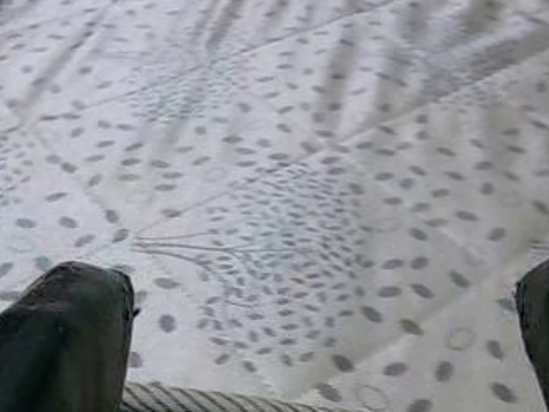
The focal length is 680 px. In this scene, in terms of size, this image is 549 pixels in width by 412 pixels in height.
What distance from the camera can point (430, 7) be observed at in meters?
0.422

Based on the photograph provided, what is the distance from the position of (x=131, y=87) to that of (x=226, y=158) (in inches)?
3.01

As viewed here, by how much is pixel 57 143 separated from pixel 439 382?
19.6 centimetres

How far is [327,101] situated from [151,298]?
148 mm

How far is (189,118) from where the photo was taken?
325mm

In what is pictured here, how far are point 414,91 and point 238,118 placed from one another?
9.3cm

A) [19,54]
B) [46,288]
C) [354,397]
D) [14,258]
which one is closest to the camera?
[46,288]

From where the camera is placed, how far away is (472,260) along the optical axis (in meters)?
0.255

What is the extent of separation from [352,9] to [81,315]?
371 millimetres

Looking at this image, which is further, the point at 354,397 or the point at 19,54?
the point at 19,54

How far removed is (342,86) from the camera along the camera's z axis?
348mm

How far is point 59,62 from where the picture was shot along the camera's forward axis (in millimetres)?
362

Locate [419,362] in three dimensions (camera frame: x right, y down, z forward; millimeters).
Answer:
(47, 51, 219)

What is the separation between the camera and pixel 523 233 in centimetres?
26.7

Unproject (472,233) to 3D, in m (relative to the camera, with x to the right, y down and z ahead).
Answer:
(0.078, 0.011, 0.266)

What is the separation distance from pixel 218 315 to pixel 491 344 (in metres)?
0.093

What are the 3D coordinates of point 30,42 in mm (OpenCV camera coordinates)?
(-132, -88, 377)

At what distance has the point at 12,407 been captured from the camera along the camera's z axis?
2.44 inches

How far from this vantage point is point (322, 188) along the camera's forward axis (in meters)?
0.286

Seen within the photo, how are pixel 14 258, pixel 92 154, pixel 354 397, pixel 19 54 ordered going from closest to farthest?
pixel 354 397, pixel 14 258, pixel 92 154, pixel 19 54

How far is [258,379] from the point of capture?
21.4cm

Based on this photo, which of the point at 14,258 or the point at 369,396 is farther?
the point at 14,258

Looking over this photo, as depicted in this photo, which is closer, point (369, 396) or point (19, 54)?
point (369, 396)
